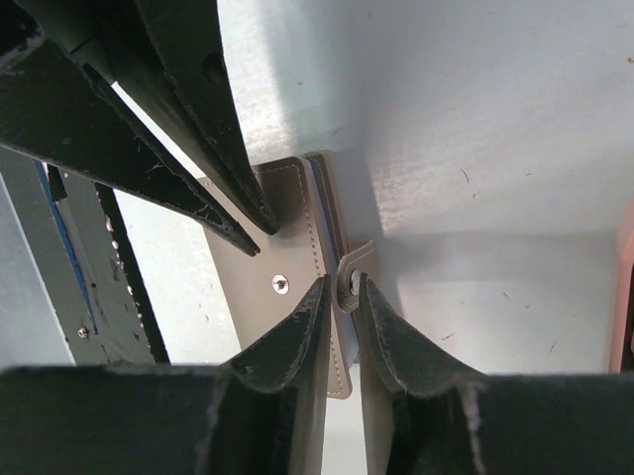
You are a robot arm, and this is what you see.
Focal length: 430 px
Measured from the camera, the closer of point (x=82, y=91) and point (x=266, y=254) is point (x=82, y=91).
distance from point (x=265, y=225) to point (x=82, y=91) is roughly 3.5in
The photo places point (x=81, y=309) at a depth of 13.7in.
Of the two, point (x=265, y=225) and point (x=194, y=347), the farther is point (x=194, y=347).
